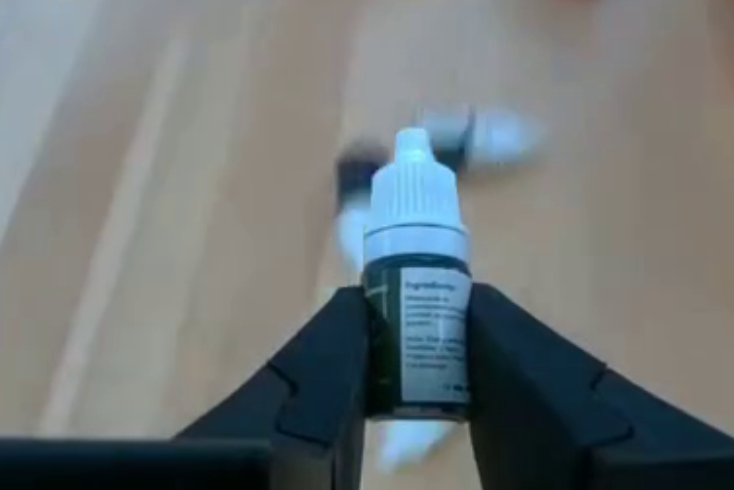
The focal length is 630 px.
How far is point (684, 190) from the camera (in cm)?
22.8
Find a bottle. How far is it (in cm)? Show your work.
Location: (416, 243)
Endpoints: (362, 273), (469, 275)
Size in pixels = √((469 − 362)² + (275 − 273)²) = 107 px
Actual size ≈ 1.7 cm
Distance from the camera = focal length × actual size ÷ size in pixels = 630 × 1.7 ÷ 107 = 10.0 cm
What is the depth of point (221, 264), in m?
0.24
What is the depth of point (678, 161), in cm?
23.5
